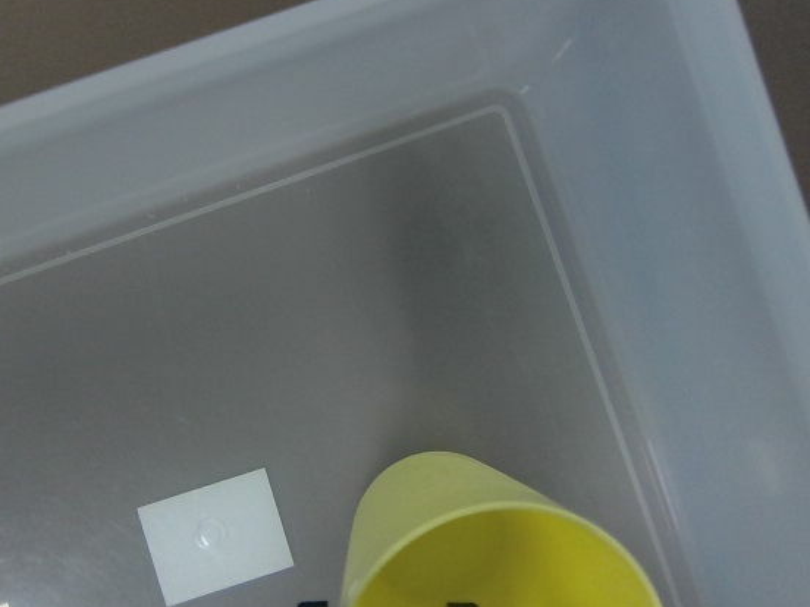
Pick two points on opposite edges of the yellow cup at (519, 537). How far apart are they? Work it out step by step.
Physical size ≈ 7.0 cm
Opposite edges: (351, 537), (611, 537)
Apparent size = 611 − 351 = 260 px
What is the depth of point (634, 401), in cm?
23.8
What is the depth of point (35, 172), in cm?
15.8
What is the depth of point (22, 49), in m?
0.23
